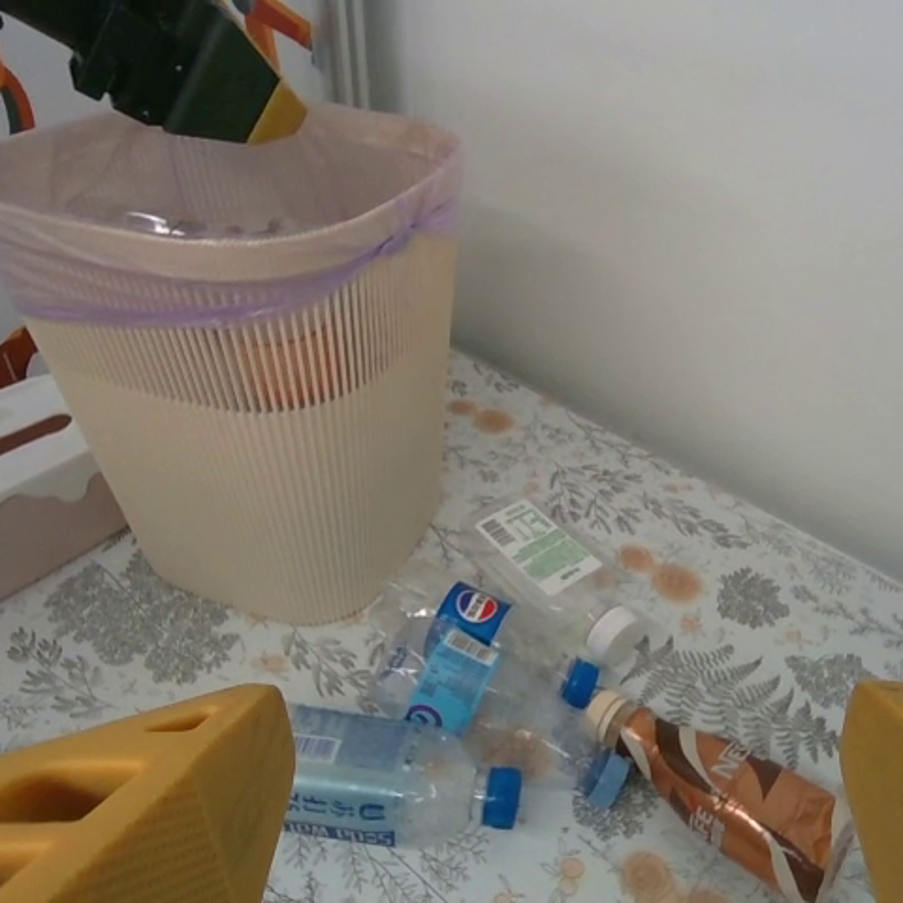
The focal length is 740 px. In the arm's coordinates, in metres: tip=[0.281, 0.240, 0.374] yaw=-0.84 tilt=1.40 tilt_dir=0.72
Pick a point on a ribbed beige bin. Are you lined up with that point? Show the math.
Ribbed beige bin: pixel (243, 454)
Spot straight below the gripper: below the image
Offset right in the image ≈ -0.176 m
Offset up in the image ≈ 0.299 m
Image right, in the arm's axes = (cos(yaw), sin(yaw)) = (cos(-0.84), sin(-0.84)) = (0.667, -0.745)
Image up, in the arm's axes = (-sin(yaw), cos(yaw)) = (0.745, 0.667)
Move = offset right × image right + offset up × image up = -0.176 × (0.667, -0.745) + 0.299 × (0.745, 0.667) = (0.105, 0.331) m
New position = tip + move = (0.281, 0.240) + (0.105, 0.331) = (0.386, 0.571) m
Distance to move = √(0.105² + 0.331²) = 0.347 m
Lined up (within 0.02 m)? 0.347 ≥ 0.02, so no
